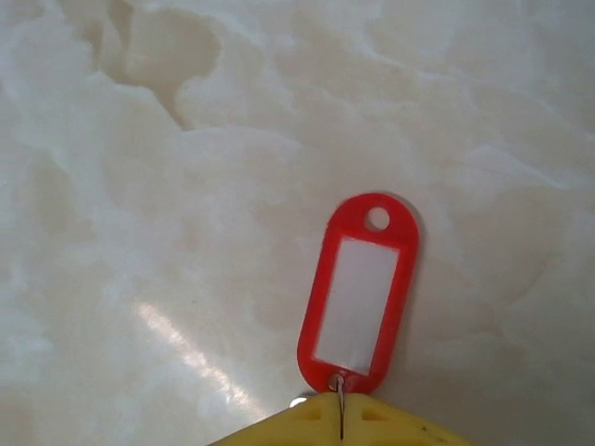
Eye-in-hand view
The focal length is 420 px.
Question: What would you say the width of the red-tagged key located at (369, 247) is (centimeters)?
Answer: 2.2 centimeters wide.

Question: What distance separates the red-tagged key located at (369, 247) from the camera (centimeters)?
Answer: 10.0 centimeters, roughly.

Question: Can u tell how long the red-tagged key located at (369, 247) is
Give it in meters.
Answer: 0.044 meters, roughly.

